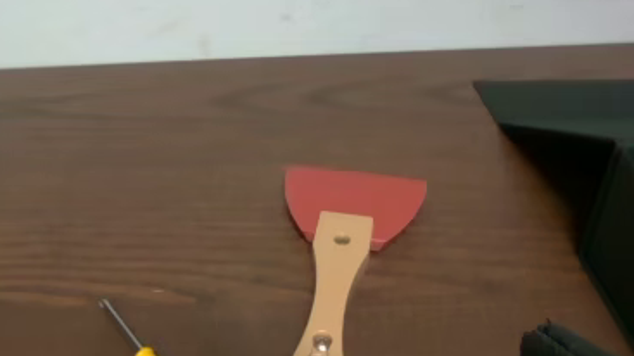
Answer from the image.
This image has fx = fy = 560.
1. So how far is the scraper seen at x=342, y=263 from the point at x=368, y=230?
approx. 1.2 inches
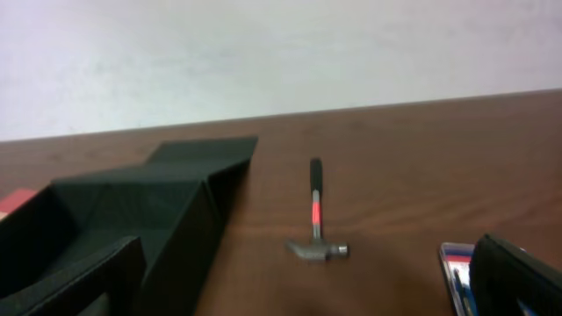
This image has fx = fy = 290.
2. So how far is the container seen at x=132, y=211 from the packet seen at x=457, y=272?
approx. 13.9 inches
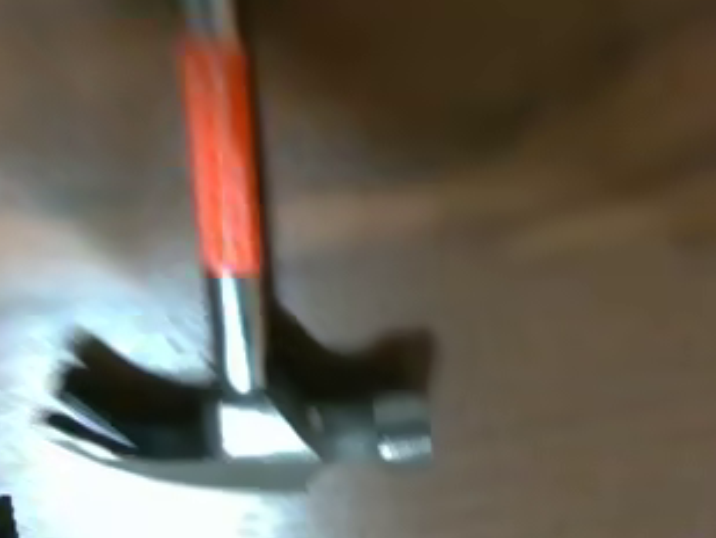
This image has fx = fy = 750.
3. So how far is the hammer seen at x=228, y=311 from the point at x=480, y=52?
approx. 2.4 inches
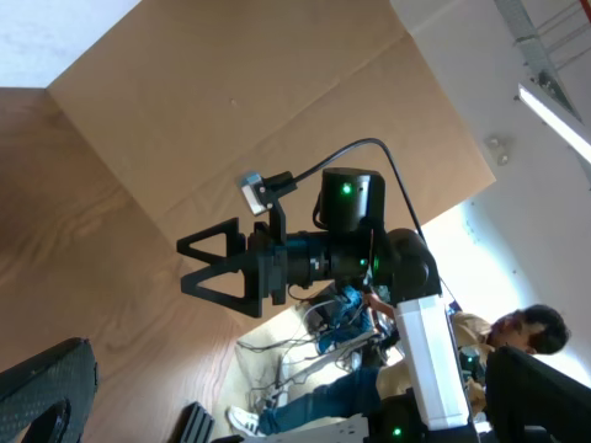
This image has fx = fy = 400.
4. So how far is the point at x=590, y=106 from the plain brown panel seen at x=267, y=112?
approx. 124.2 inches
